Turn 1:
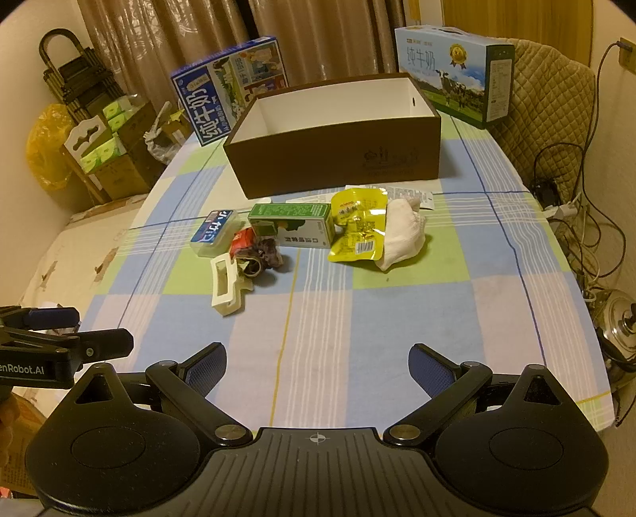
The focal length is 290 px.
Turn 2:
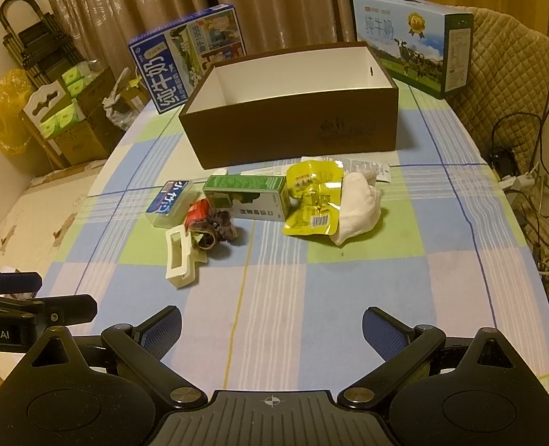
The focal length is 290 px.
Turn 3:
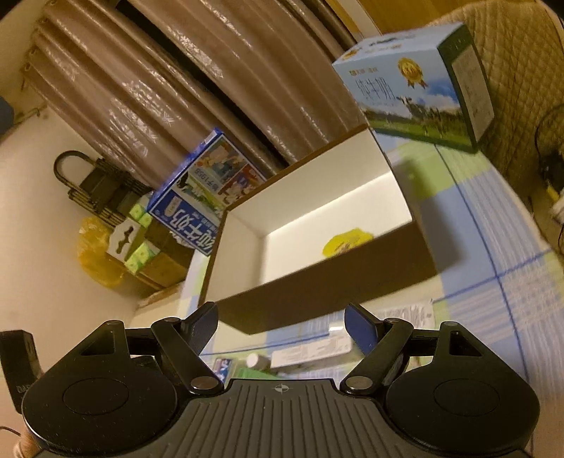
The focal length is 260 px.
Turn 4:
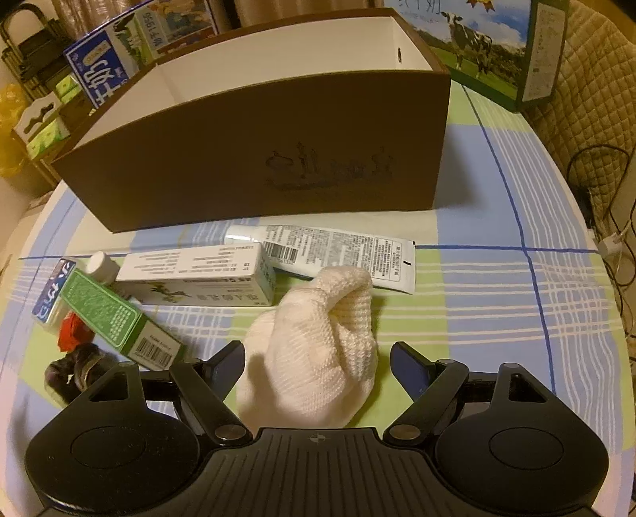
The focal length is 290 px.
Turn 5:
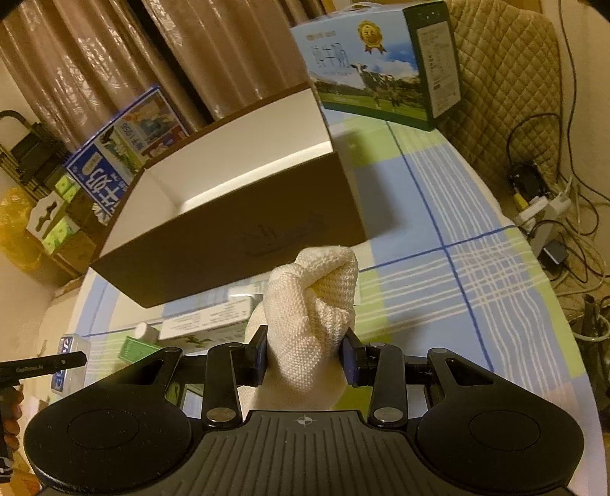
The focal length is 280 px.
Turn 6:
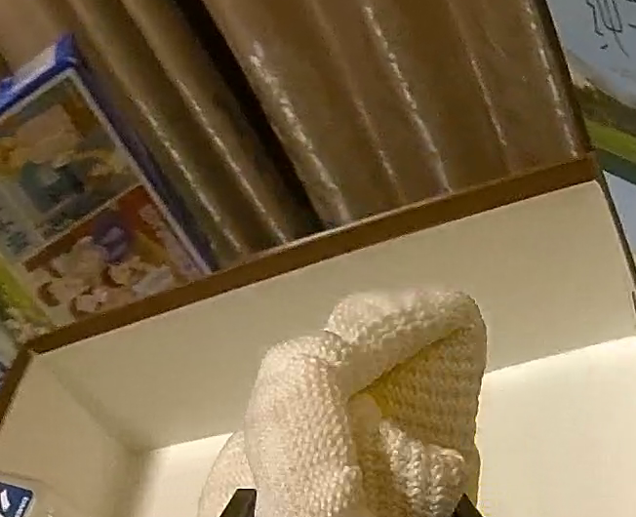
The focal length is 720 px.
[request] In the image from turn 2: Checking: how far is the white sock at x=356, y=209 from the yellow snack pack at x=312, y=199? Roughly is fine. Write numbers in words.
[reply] six centimetres
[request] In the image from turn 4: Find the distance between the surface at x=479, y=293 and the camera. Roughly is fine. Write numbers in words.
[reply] nineteen centimetres
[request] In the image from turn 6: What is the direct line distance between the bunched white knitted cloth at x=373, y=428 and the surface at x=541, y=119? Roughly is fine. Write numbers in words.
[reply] one hundred thirty-nine centimetres
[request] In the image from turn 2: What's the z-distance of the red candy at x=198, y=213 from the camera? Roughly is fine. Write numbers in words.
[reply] forty-three centimetres
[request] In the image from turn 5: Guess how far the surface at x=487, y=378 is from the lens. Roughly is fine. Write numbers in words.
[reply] seven centimetres
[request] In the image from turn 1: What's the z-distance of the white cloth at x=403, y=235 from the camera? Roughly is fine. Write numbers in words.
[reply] thirty-five centimetres
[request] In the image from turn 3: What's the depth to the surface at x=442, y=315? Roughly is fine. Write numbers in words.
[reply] twenty-seven centimetres
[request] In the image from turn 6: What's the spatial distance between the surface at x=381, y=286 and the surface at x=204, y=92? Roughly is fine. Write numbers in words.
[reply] one hundred twenty centimetres
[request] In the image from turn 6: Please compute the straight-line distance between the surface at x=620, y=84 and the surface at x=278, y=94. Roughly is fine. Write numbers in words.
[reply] one hundred twelve centimetres
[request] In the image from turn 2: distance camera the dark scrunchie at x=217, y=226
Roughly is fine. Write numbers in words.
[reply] thirty-eight centimetres
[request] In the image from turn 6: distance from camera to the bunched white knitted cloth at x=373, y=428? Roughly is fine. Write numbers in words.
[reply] eleven centimetres
